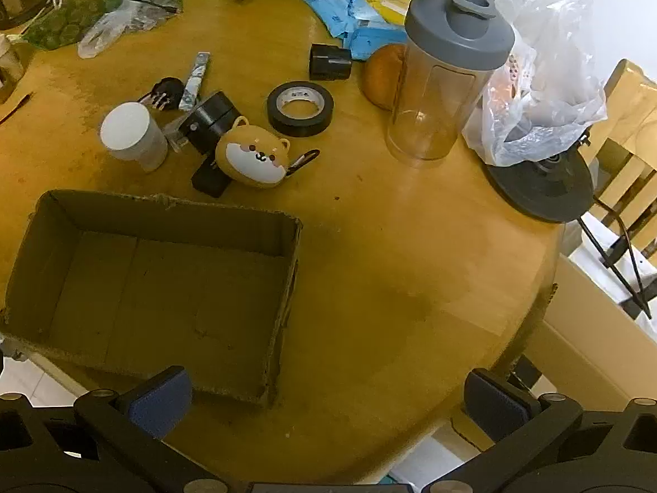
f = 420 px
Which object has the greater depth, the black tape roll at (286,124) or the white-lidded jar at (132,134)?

The black tape roll

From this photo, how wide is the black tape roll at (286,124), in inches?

2.8 inches

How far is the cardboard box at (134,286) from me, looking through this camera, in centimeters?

34.6 centimeters

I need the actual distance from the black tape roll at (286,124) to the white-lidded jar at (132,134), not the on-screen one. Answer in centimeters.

15.9 centimeters

